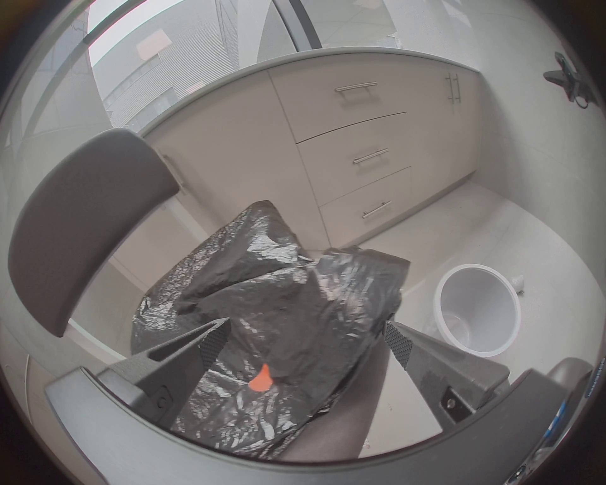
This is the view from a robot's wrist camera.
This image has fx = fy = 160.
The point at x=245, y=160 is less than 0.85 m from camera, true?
Yes
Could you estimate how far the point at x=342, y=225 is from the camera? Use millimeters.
The depth is 640 mm.
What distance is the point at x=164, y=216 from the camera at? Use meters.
It's about 0.400 m away.
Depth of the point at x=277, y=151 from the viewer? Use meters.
It's about 0.416 m away.
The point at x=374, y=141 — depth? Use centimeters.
About 47.4 cm.
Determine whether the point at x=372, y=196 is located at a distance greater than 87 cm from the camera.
No
